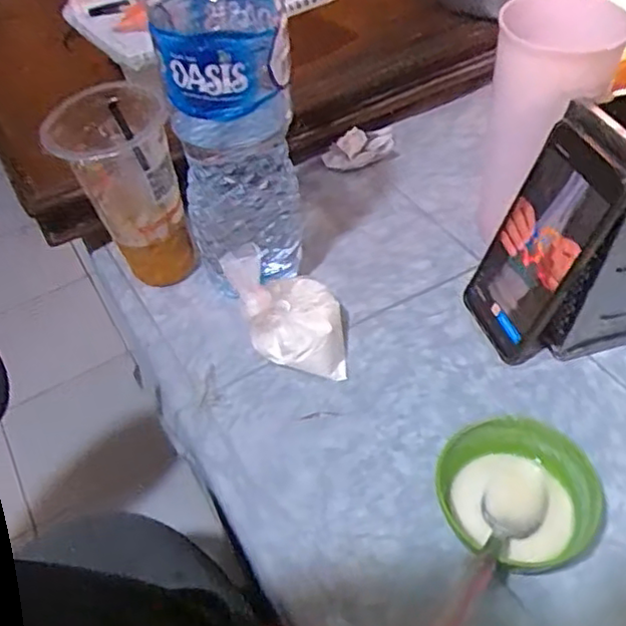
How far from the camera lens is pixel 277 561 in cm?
42.4

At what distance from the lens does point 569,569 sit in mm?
406

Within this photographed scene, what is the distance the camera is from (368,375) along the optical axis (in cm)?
51.6

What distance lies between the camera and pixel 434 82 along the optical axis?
0.71 m

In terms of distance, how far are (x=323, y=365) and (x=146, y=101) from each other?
0.792ft

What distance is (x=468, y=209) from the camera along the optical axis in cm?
61.3

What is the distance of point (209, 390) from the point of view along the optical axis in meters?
0.52

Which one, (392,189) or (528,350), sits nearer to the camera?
(528,350)

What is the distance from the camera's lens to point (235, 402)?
0.51 m

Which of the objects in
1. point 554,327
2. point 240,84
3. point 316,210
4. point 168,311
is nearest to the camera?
point 240,84

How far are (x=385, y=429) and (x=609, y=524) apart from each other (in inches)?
6.10

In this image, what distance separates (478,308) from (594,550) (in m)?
0.20

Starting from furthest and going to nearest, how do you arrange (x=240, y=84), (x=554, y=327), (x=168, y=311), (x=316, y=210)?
(x=316, y=210) > (x=168, y=311) > (x=554, y=327) > (x=240, y=84)

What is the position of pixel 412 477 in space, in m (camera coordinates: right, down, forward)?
(0.068, 0.111, 0.454)

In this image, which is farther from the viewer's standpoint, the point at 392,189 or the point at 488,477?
the point at 392,189

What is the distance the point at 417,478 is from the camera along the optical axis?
1.485 ft

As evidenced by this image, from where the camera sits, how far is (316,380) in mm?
510

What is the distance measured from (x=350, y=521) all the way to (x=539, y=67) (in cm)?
33.4

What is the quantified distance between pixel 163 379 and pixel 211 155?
0.18m

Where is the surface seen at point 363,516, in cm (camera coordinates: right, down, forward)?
(3.3, 13.2, 43.4)

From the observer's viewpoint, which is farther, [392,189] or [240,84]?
[392,189]

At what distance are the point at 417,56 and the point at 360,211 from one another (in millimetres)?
183

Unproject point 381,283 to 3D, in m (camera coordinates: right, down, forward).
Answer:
(0.059, -0.026, 0.576)
